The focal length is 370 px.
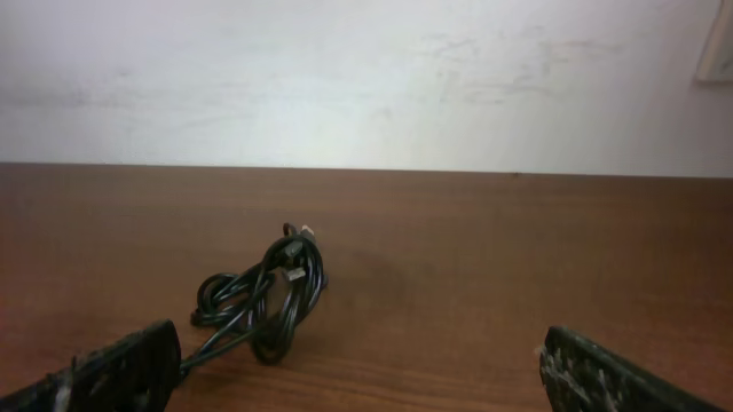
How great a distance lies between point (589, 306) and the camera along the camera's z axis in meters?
0.34

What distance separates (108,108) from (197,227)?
1.207ft

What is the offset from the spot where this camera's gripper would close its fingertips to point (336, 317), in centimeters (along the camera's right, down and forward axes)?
(-2.5, 6.9, 24.8)

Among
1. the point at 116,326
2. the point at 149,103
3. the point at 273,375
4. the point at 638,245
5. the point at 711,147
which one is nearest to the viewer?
the point at 273,375

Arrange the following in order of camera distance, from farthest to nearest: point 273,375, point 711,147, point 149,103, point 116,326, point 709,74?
point 149,103 > point 711,147 > point 709,74 > point 116,326 > point 273,375

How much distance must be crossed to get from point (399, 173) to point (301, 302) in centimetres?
37.4

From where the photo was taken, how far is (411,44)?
541mm

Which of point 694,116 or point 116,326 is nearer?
point 116,326

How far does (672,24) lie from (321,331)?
575 mm

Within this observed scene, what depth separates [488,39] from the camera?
520mm

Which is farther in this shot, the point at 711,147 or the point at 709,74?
the point at 711,147

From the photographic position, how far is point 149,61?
62.2 cm

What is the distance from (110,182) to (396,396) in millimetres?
634

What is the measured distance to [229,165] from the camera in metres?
0.69

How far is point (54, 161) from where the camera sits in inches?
29.84

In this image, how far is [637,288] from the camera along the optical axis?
354mm

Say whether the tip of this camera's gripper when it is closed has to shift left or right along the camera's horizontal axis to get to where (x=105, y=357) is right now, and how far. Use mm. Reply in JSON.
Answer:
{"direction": "left", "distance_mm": 48}

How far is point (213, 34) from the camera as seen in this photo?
1.911 ft

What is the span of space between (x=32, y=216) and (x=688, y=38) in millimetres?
953

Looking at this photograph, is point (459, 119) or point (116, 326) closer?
point (116, 326)

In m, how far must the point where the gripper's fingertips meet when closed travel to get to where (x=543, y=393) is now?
0.24

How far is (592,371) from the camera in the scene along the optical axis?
75 millimetres

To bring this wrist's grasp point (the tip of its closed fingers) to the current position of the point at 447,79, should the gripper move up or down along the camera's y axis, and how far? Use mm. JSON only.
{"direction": "up", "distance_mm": 223}

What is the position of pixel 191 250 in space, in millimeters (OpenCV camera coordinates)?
(-210, 55, 454)

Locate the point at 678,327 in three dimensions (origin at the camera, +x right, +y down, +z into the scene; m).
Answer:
(0.266, 0.103, 0.310)

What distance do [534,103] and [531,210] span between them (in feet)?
0.55

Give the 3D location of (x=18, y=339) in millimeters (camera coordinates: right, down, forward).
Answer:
(-317, 123, 339)
